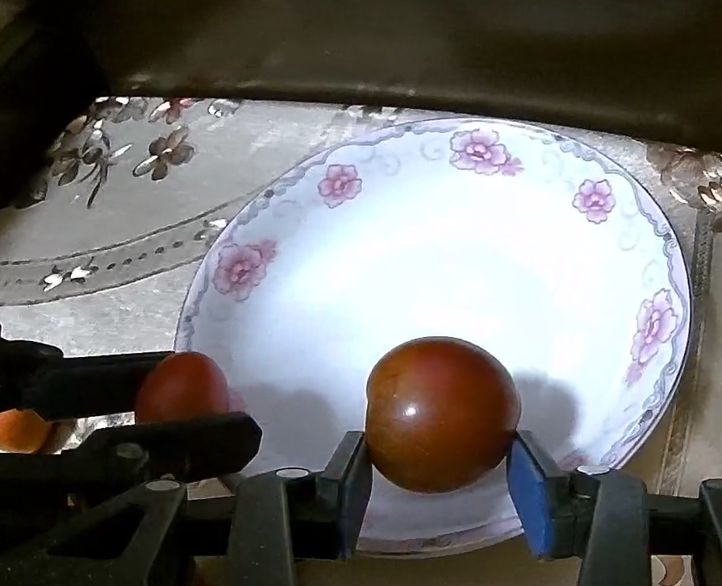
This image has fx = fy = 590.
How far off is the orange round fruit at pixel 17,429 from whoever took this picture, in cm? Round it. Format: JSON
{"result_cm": 22}
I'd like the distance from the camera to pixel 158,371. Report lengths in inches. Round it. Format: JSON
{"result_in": 7}
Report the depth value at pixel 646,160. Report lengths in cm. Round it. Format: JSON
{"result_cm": 24}
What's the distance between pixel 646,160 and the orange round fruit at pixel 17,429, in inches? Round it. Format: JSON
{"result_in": 12}
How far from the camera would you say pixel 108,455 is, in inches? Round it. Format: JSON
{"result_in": 5}
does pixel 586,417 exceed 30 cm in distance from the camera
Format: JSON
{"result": false}
